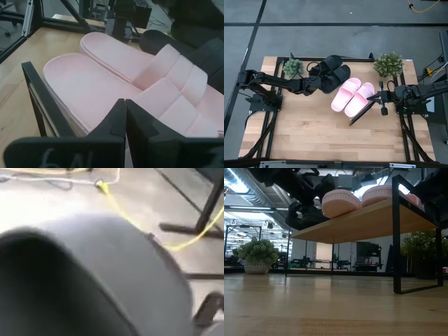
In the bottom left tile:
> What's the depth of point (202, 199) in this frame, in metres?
Its depth is about 4.035 m.
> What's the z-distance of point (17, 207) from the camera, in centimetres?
I'd estimate 255.5 cm.
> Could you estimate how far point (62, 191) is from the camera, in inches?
About 118.4 in from the camera.
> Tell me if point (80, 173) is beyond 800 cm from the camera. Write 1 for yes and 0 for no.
0
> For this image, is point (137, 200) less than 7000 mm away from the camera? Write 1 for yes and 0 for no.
1
